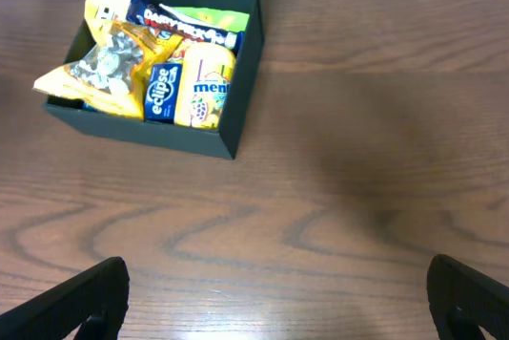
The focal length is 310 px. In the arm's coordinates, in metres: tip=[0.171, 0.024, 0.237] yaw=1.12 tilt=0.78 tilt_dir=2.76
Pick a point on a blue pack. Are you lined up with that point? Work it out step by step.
Blue pack: pixel (162, 87)
Going straight down, the gripper lands at: (289, 280)
Error right in the image ≈ -0.139 m
Error up in the image ≈ 0.199 m
Image right, in the arm's axes = (cos(yaw), sin(yaw)) = (cos(1.12), sin(1.12)) = (0.436, 0.900)
Image up, in the arm's axes = (-sin(yaw), cos(yaw)) = (-0.900, 0.436)
Move = error right * image right + error up * image up = -0.139 * (0.436, 0.900) + 0.199 * (-0.900, 0.436) = (-0.240, -0.038) m
New position = tip + move = (0.171, 0.024) + (-0.240, -0.038) = (-0.069, -0.014) m
Length of the move = sqrt((-0.240)^2 + (-0.038)^2) = 0.243 m
Lined up (within 0.02 m)? 0.243 >= 0.02, so no
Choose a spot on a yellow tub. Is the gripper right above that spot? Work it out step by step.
Yellow tub: pixel (205, 87)
Going straight down, the gripper lands at: (289, 280)
Error right in the image ≈ -0.087 m
Error up in the image ≈ 0.192 m
Image right, in the arm's axes = (cos(yaw), sin(yaw)) = (cos(1.12), sin(1.12)) = (0.436, 0.900)
Image up, in the arm's axes = (-sin(yaw), cos(yaw)) = (-0.900, 0.436)
Move = error right * image right + error up * image up = -0.087 * (0.436, 0.900) + 0.192 * (-0.900, 0.436) = (-0.211, 0.005) m
New position = tip + move = (0.171, 0.024) + (-0.211, 0.005) = (-0.040, 0.029) m
Length of the move = sqrt((-0.211)^2 + 0.005^2) = 0.211 m
Lined up (within 0.02 m)? 0.211 >= 0.02, so no
